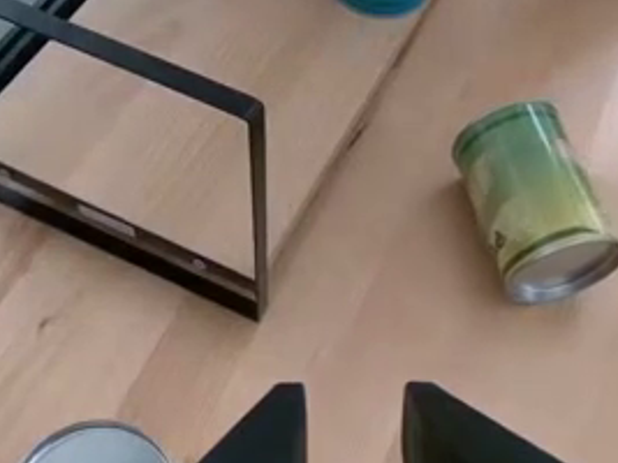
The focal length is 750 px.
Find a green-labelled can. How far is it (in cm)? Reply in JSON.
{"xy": [540, 216], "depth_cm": 39.7}
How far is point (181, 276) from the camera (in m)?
0.430
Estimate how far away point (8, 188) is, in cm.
44.4
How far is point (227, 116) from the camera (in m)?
0.443
